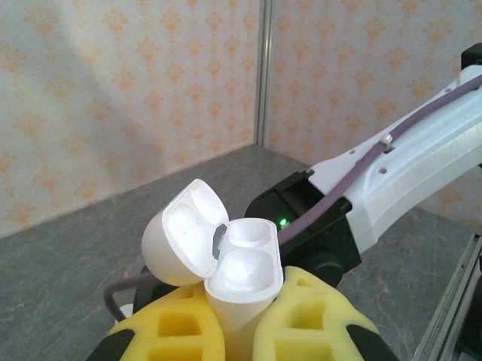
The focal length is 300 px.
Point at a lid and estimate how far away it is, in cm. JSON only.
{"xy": [178, 237], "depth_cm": 7.4}
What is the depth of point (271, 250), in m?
0.09
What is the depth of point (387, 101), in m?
0.78
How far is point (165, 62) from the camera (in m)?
0.76
